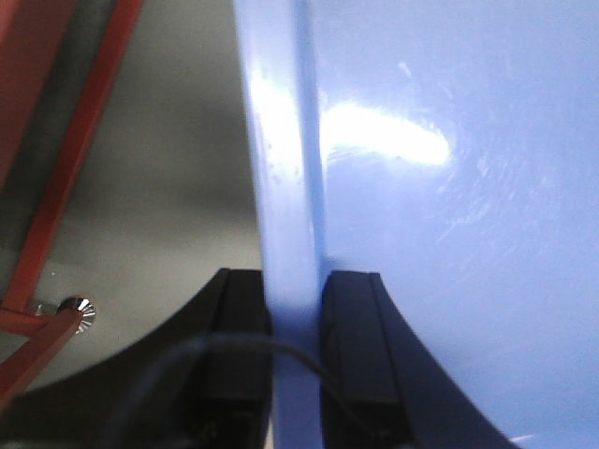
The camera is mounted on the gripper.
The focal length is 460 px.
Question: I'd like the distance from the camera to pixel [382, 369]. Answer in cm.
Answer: 7.7 centimetres

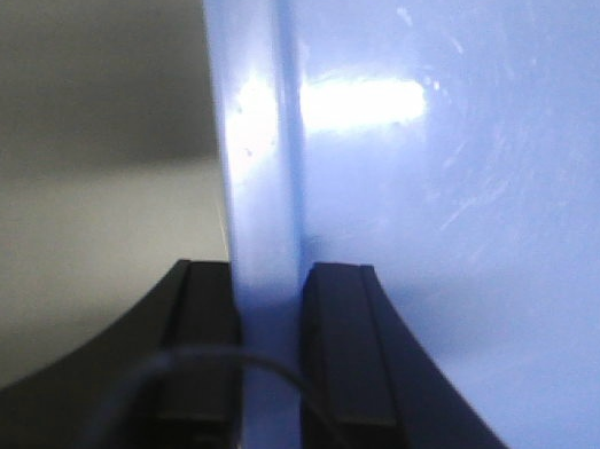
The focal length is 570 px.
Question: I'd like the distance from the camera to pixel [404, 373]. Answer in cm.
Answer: 8.1 centimetres

